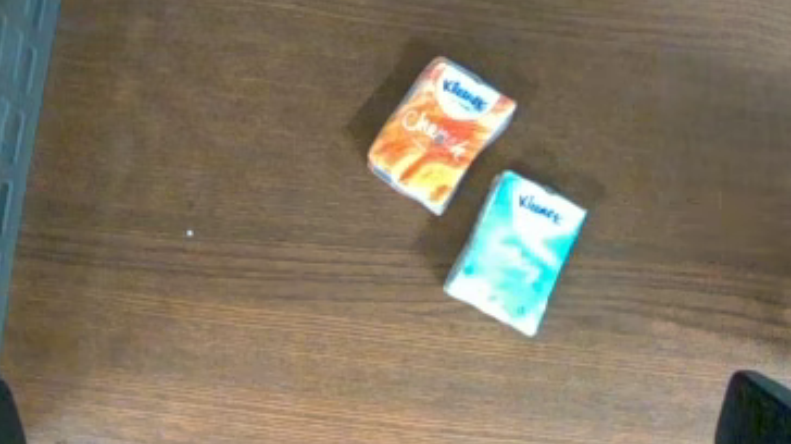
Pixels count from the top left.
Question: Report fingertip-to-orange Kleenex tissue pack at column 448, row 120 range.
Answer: 31.2 centimetres

